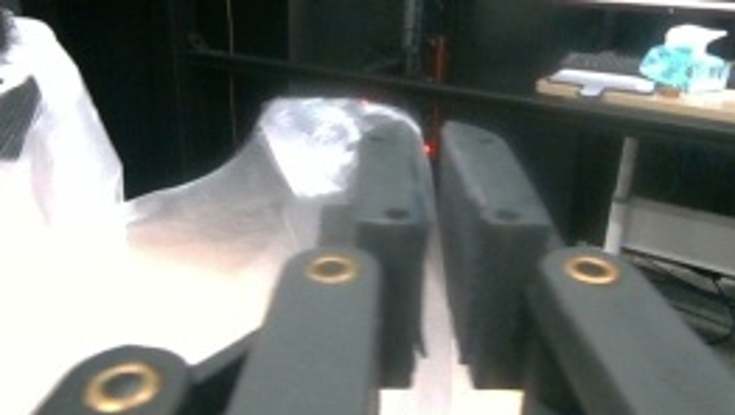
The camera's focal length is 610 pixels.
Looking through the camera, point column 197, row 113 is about 60.3 inches away.
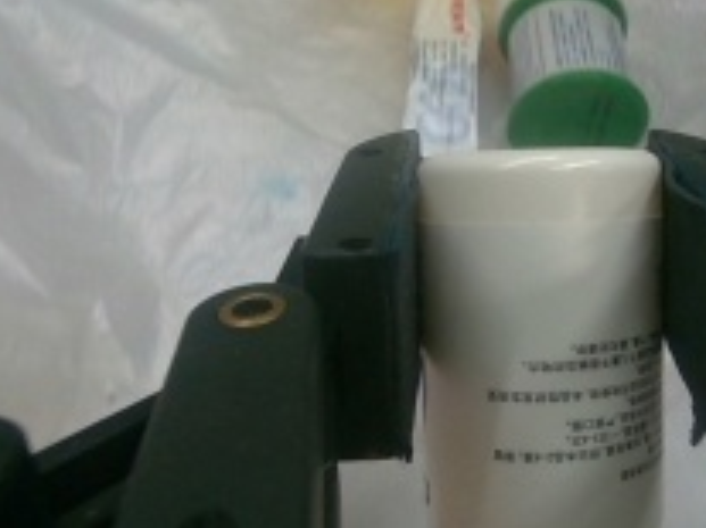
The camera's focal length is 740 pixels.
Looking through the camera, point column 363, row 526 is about 6.3 inches away.
